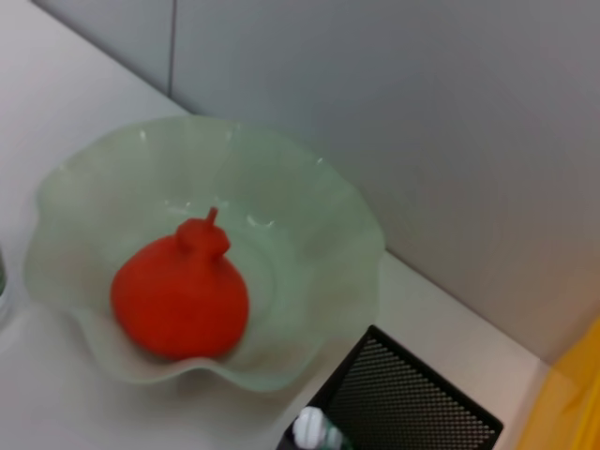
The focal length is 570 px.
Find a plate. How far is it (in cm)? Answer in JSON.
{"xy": [309, 253], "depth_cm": 41.9}
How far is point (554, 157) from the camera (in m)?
0.344
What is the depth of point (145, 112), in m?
0.496
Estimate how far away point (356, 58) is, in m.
0.387
